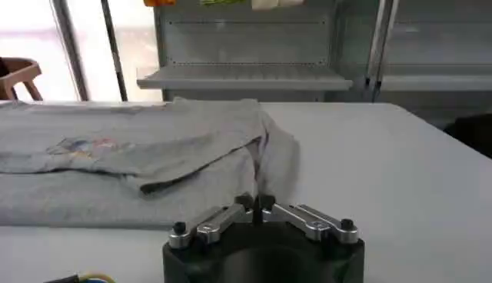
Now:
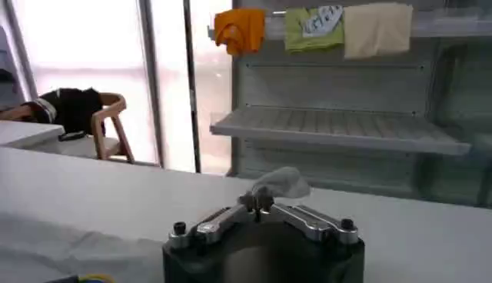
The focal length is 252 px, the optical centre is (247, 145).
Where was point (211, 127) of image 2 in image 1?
[138, 81]
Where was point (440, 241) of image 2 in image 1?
[293, 115]
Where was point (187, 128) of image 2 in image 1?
[115, 92]
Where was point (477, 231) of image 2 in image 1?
[318, 110]
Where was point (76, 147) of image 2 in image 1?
out of view
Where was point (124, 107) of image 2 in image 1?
[39, 72]
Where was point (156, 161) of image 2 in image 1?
hidden
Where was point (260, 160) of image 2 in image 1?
hidden
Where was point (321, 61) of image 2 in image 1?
[239, 17]
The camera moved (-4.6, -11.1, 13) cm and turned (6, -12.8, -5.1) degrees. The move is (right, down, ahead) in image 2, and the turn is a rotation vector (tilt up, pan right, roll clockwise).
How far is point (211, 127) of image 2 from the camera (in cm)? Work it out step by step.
Match in image 1: (138, 81)
Lens distortion: small
Corrected for the turn = (138, 81) rotated by (-6, 12.8, 5.1) degrees = (206, 105)
Disparity in y = 105 - 127 = -22 px
Pixels from centre = 105 - 145 = -40 px
Depth = (focal length * move down - pixels from centre * move ahead) / disparity = (252 * (-11.1) - (-40) * 13) / (-22) = (-2797.2 - (-520)) / (-22) = -2277.2 / (-22) = 103.5 cm
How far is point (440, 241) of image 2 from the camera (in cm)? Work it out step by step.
Match in image 1: (293, 115)
Lens distortion: small
Corrected for the turn = (293, 115) rotated by (-6, 12.8, 5.1) degrees = (356, 148)
Disparity in y = 148 - 241 = -93 px
Pixels from centre = 148 - 145 = 3 px
Depth = (focal length * move down - pixels from centre * move ahead) / disparity = (252 * (-11.1) - 3 * 13) / (-93) = (-2797.2 - 39) / (-93) = -2836.2 / (-93) = 30.5 cm
